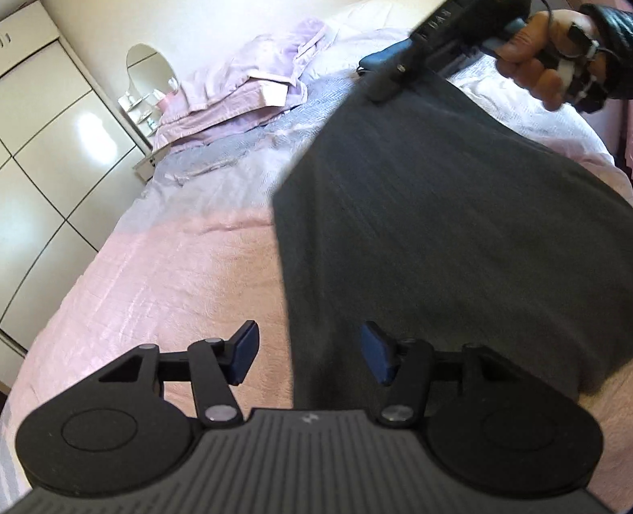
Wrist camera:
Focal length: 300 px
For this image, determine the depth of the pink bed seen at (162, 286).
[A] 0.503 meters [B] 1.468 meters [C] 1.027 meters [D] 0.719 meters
A
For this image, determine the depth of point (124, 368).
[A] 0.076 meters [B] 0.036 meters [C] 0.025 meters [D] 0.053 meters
A
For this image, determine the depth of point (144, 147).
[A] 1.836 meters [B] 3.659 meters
A
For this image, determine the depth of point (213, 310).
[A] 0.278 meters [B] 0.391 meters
B
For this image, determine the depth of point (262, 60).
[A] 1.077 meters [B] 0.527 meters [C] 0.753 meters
C
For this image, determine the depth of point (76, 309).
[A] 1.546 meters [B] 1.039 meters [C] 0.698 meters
C
